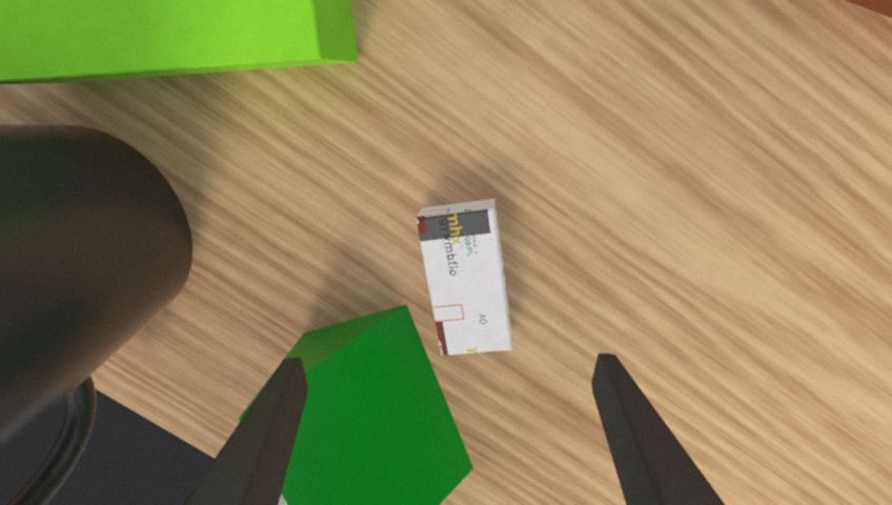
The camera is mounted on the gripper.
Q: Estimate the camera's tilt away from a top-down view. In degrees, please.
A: 21
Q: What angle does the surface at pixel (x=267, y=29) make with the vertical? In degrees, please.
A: 90
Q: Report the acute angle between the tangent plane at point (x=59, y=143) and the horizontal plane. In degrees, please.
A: 85
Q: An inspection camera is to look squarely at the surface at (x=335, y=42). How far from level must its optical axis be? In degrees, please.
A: 0
